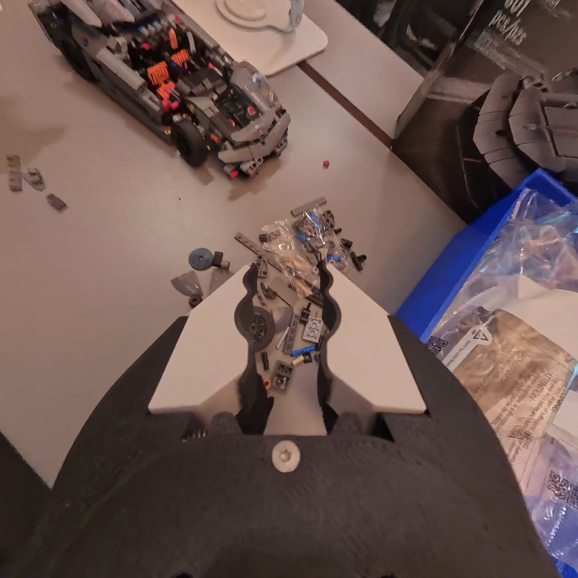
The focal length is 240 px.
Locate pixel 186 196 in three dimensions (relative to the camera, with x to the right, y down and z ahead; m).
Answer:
(-0.112, -0.102, 0.265)

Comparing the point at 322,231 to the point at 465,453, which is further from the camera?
the point at 322,231

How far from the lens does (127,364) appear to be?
0.21 meters

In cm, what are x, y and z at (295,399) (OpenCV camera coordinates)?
(0.6, 10.4, 22.8)

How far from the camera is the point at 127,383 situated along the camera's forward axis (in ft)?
0.22

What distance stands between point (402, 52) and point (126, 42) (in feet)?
7.04

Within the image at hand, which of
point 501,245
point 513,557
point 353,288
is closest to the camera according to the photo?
point 513,557

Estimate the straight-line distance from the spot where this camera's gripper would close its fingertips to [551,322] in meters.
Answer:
0.17

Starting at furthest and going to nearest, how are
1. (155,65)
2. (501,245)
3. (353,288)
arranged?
(155,65) → (501,245) → (353,288)

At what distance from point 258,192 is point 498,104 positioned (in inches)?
10.02

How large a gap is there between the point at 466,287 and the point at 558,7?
0.22 meters

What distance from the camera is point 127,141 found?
270 mm

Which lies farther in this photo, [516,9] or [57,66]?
[57,66]

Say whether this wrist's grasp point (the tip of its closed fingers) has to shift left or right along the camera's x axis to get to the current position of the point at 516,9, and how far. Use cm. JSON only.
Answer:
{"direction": "right", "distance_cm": 18.3}

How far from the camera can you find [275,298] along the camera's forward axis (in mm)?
246

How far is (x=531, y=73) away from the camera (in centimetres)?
21.0

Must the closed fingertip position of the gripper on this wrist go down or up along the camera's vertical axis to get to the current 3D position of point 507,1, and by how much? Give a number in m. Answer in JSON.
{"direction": "up", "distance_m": 0.219}

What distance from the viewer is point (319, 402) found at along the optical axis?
22.9 cm

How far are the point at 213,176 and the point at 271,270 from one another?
0.13 meters

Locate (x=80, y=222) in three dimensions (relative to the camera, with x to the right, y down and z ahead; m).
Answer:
(-0.203, -0.065, 0.236)

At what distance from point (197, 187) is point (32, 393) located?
234 mm

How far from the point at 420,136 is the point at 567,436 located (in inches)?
13.13

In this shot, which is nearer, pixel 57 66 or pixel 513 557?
pixel 513 557

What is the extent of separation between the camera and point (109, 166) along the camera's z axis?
0.845 ft

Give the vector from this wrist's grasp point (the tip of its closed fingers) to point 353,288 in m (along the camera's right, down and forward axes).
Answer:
(0.028, 0.015, -0.043)

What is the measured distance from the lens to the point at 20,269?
215 mm

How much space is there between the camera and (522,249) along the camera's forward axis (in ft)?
0.59
